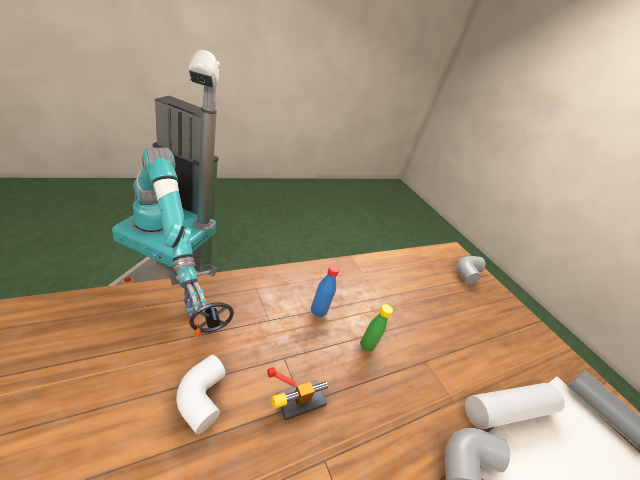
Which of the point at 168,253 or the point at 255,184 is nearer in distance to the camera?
the point at 168,253

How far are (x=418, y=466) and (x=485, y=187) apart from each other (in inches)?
112.71

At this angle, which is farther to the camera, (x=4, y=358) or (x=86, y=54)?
(x=86, y=54)

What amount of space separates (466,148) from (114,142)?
122.25 inches

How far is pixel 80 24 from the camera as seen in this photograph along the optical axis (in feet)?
6.780

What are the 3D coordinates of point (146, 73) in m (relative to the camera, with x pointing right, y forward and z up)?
(-1.228, 2.369, 1.178)

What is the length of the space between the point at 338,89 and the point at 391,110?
69.2 cm

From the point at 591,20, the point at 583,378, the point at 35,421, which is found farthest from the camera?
the point at 591,20

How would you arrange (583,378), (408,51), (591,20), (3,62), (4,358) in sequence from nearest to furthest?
(4,358) → (583,378) → (3,62) → (591,20) → (408,51)

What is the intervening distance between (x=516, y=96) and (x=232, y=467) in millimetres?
3276

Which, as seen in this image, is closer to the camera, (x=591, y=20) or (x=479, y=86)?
(x=591, y=20)

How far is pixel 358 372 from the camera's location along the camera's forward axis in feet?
3.283

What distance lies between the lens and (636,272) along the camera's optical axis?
223.4 centimetres

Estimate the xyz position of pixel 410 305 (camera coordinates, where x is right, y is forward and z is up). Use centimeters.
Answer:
(34.8, 128.6, -25.2)

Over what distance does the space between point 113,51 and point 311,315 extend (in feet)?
7.503

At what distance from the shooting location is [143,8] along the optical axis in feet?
7.026

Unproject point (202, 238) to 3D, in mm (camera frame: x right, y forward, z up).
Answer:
(-512, 1460, 7)

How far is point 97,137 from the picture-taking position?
249.5 centimetres

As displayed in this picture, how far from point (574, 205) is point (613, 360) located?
3.741 ft

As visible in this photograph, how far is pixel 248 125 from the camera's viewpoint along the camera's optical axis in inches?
114.91

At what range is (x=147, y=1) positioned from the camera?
212.8cm

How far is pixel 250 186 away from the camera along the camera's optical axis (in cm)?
314.4

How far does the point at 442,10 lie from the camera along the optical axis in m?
2.989
